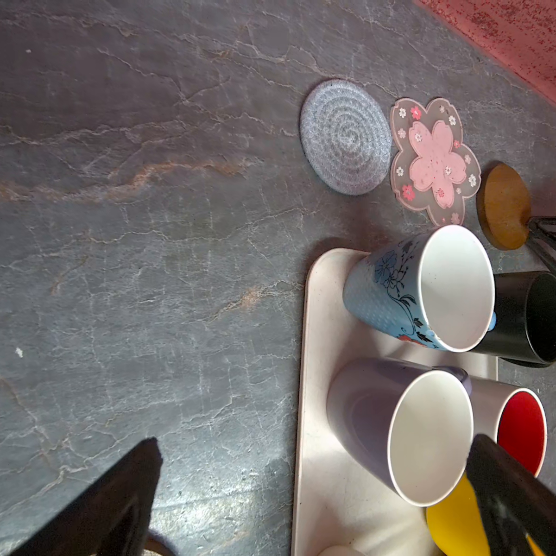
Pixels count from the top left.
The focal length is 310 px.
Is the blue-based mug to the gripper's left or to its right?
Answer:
Right, I think.
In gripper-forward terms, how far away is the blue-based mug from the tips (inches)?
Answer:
About 4.3 in along the axis.
